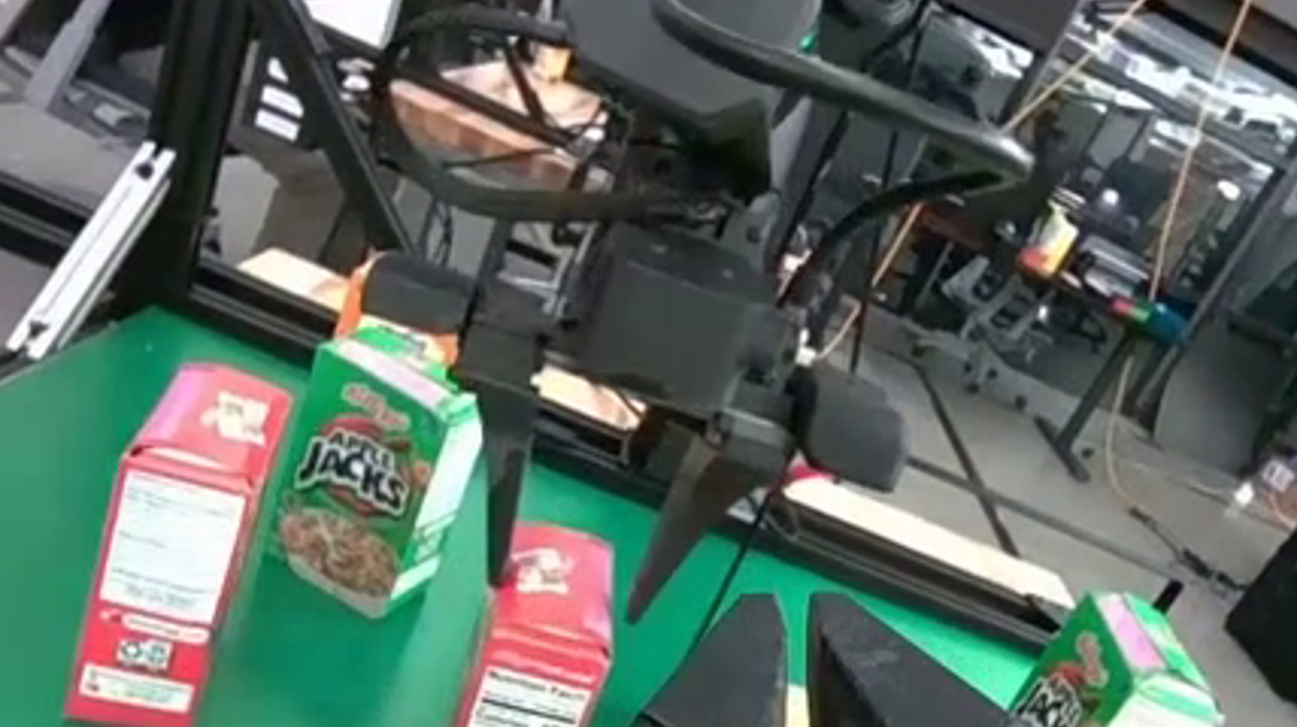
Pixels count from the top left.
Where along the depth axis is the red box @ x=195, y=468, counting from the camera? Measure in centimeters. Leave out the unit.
32.2

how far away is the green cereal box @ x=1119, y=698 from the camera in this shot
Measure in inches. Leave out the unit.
15.1

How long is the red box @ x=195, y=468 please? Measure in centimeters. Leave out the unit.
13.9

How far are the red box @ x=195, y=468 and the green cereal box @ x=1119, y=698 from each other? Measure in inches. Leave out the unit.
13.5

